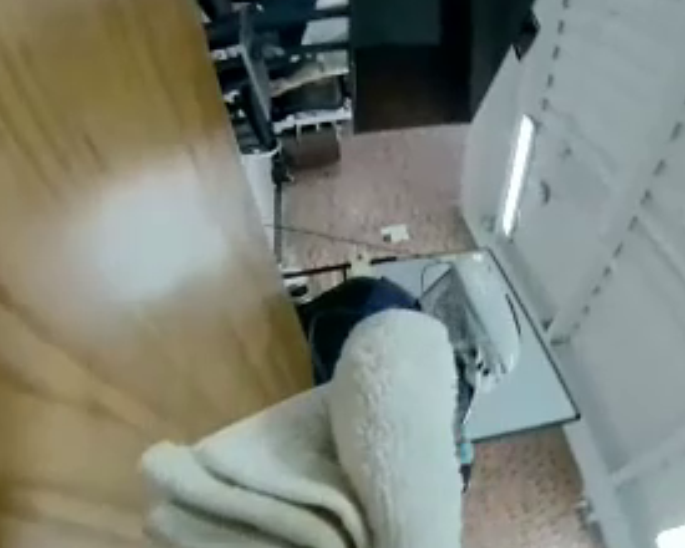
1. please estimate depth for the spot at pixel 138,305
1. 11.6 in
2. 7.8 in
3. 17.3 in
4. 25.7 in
2
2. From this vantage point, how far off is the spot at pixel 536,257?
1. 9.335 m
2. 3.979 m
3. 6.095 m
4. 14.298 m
2
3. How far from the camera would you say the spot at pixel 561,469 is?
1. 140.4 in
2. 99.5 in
2
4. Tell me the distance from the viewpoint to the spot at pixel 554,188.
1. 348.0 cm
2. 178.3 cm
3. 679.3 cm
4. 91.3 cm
1
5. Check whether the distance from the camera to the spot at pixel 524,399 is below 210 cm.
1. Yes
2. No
1
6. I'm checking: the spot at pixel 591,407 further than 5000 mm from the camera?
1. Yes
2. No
2
